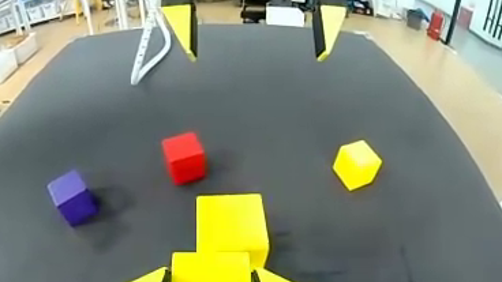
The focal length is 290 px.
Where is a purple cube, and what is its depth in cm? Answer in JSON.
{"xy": [74, 200], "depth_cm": 21.1}
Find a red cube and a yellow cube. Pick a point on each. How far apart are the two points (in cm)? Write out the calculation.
Red cube: pixel (183, 150), depth ≈ 24.3 cm
Yellow cube: pixel (232, 225), depth ≈ 12.2 cm
Gap in the image plane ≈ 5.4 cm
Depth gap = 24.3 - 12.2 = 12.1 cm
Total distance = √(gap in the image plane² + depth gap²) = √(5.4² + 12.1²) = 13.3 cm
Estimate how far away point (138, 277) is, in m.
0.19
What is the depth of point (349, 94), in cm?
36.5
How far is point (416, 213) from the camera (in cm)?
22.5
